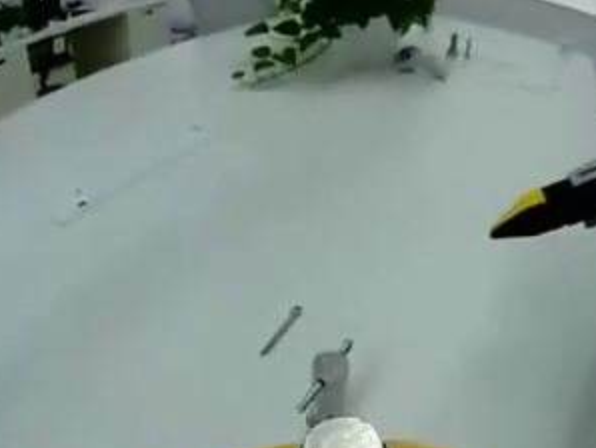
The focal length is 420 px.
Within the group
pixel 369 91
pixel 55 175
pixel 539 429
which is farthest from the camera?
pixel 369 91

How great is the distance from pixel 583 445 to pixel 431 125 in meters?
0.519

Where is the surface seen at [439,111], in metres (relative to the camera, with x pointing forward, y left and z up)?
(0.684, -0.238, 0.198)

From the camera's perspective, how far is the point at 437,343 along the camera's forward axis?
0.297 meters

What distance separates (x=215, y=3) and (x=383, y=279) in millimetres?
1275

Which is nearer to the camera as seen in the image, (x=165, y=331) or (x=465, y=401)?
(x=465, y=401)

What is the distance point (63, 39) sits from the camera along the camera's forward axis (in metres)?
3.187

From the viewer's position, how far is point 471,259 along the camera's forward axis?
0.374 m

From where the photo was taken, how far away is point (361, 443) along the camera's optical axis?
9.5cm

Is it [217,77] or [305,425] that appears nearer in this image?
[305,425]

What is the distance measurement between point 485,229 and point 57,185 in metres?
0.535

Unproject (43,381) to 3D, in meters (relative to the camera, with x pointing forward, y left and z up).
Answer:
(0.270, 0.201, -0.115)

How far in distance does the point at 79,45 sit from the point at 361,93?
334.3cm

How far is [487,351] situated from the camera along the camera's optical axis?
11.32 inches

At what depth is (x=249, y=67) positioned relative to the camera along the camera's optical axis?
90.6 centimetres

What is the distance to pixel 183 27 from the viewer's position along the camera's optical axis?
133.33 inches

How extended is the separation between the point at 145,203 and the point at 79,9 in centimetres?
353.8

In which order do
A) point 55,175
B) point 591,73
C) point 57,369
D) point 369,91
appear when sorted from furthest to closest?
point 591,73 → point 369,91 → point 55,175 → point 57,369

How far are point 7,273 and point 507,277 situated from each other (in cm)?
50.0

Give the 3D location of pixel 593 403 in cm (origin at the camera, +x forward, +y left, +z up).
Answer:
(23.8, -21.7, -12.9)

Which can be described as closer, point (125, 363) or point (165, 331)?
point (125, 363)

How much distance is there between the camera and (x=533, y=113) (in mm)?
713

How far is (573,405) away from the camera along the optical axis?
9.44 inches
